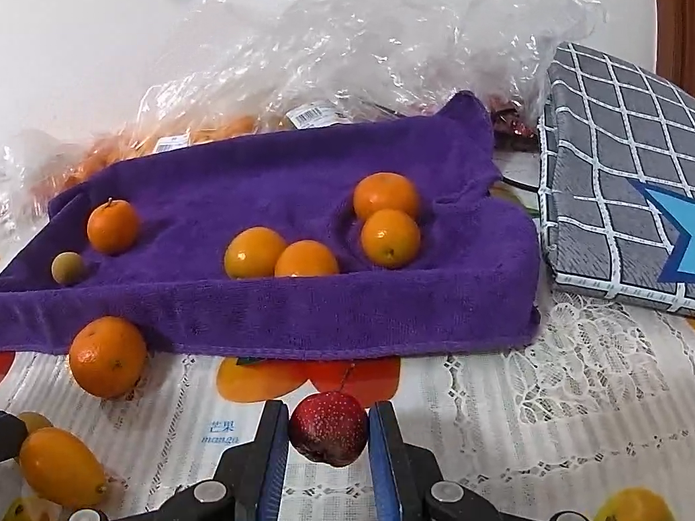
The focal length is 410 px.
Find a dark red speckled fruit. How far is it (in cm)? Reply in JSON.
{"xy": [327, 434], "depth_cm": 11.3}
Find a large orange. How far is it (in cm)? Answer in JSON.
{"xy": [107, 356], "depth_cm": 17.0}
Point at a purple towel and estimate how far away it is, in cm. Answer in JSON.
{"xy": [252, 315], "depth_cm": 17.9}
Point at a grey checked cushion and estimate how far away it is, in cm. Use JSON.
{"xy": [655, 174], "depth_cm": 22.1}
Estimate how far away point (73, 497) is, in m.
0.13
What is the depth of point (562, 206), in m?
0.21
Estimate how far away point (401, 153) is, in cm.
30.9
